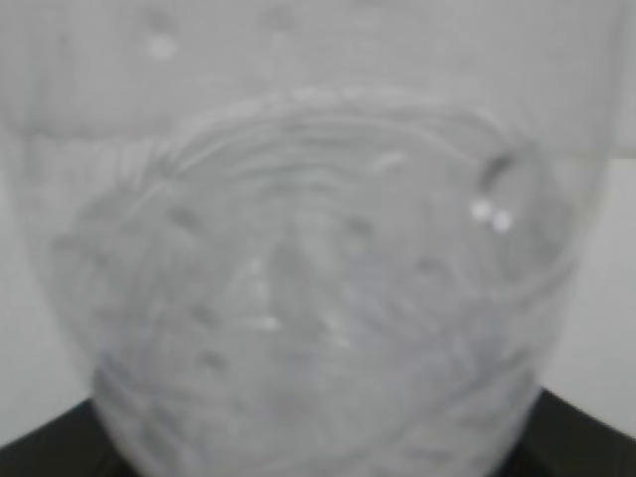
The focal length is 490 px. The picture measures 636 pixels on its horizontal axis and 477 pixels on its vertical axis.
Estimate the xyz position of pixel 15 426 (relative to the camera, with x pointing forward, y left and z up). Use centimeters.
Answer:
(24.1, 15.0, -10.2)

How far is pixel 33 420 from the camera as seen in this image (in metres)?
0.244

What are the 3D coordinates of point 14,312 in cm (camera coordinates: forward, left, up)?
(30.5, 19.0, -5.7)

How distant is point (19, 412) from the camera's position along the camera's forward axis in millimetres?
248

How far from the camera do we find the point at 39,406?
250mm

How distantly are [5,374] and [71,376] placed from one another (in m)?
0.039

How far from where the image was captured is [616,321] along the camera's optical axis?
260 millimetres

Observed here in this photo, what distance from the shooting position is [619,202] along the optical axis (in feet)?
1.079

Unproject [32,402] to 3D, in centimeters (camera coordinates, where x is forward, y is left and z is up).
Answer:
(25.3, 14.8, -9.4)

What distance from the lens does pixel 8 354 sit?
0.917ft

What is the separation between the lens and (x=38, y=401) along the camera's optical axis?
253 mm

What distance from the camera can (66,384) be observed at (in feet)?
0.851

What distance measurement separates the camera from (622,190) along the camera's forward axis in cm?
33.7
